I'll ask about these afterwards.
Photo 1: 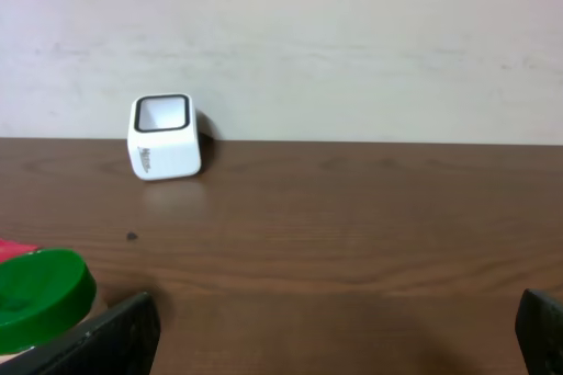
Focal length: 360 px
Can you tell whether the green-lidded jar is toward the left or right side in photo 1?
Left.
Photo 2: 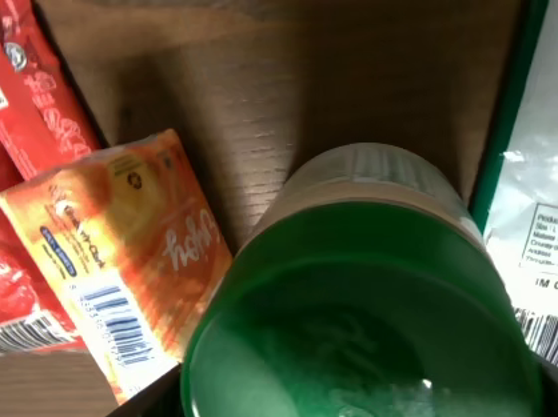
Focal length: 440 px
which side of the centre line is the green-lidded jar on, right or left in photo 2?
Right.
